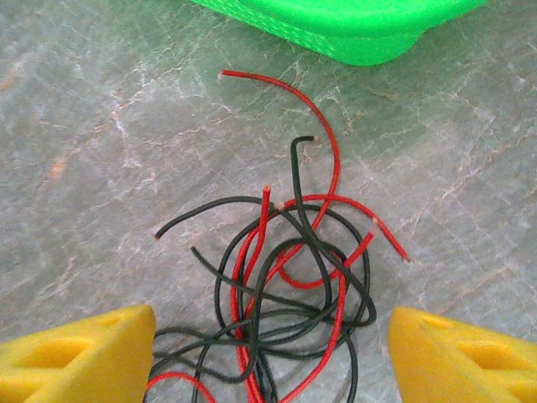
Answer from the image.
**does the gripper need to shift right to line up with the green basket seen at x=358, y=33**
Yes

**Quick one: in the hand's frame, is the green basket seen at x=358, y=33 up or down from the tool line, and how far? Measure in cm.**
7 cm up

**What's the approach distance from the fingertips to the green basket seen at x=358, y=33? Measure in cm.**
6 cm

